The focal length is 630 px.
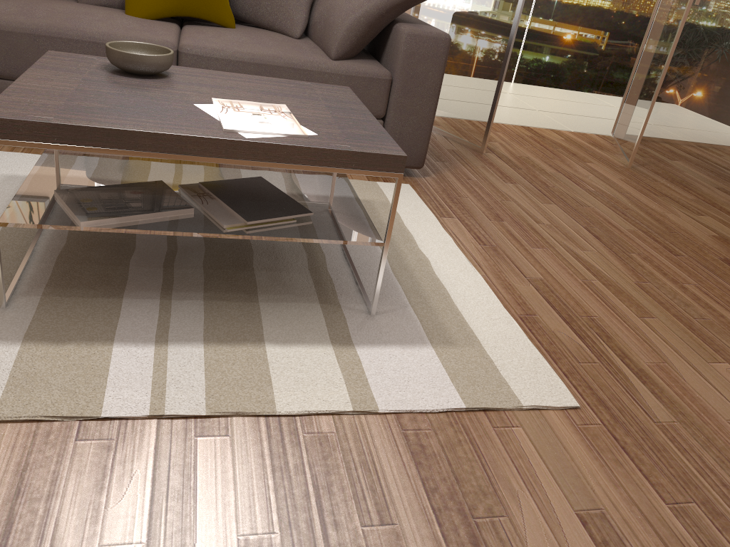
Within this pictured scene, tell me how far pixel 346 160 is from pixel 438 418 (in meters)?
0.76

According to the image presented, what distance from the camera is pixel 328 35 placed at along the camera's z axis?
10.2 feet

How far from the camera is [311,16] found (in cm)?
336

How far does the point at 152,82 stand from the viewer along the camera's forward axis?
2.09 meters

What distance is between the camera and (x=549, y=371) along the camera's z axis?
197 cm

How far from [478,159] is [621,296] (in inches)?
65.9

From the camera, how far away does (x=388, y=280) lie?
2318 mm

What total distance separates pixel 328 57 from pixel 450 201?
0.93 m

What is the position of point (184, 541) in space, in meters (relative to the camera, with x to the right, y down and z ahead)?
(-0.35, 0.52, 1.23)

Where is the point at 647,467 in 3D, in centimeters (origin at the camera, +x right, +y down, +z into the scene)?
(74, 51, 165)

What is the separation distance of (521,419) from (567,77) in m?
7.63

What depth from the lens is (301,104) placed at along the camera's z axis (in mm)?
2167

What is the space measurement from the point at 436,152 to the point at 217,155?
2.45m

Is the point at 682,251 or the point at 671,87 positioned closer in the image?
the point at 682,251

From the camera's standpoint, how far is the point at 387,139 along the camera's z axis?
1.95 metres

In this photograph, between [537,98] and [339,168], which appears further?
[537,98]

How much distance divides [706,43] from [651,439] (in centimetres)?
447

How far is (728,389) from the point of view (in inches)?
81.2

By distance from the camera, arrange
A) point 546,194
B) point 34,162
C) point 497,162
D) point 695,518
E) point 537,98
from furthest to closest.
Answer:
point 537,98 → point 497,162 → point 546,194 → point 34,162 → point 695,518

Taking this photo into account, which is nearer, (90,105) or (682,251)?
(90,105)

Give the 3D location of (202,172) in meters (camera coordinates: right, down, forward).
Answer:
(-0.58, -0.36, 2.25)

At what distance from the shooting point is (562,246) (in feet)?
9.61

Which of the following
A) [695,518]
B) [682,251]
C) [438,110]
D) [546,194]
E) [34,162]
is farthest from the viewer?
[438,110]
